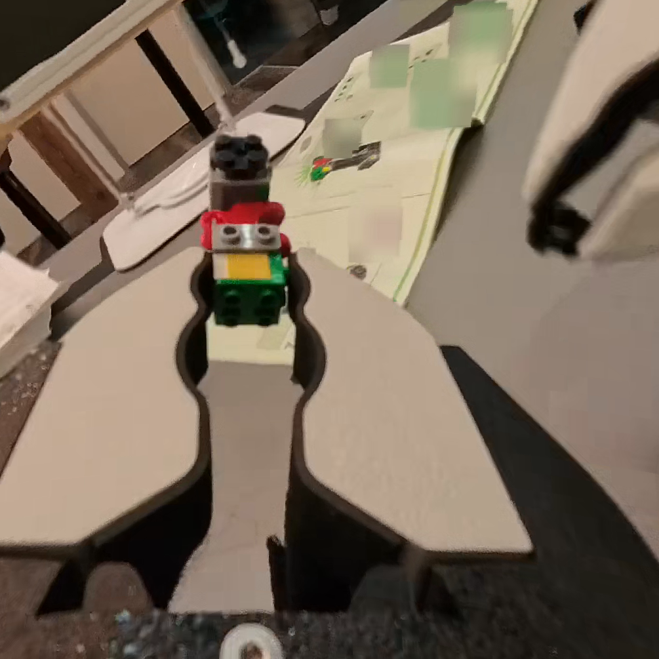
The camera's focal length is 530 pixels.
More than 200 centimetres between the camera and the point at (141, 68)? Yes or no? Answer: Yes
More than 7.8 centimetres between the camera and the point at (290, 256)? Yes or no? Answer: Yes
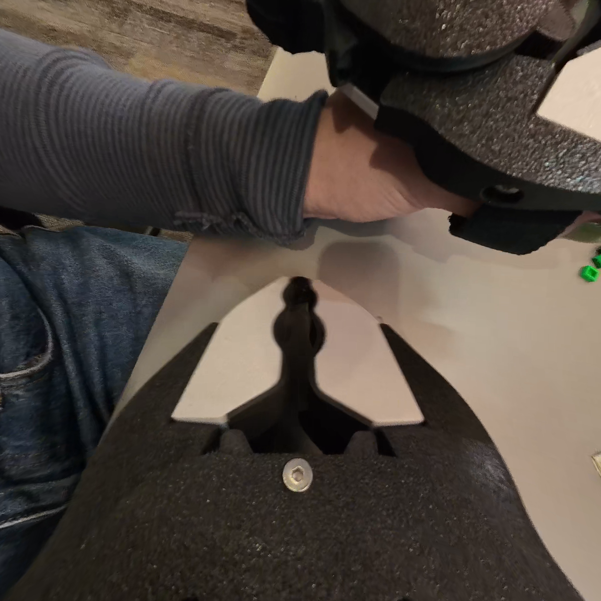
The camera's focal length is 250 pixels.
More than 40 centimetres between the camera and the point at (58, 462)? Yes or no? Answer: No
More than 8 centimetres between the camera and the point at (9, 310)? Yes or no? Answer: Yes
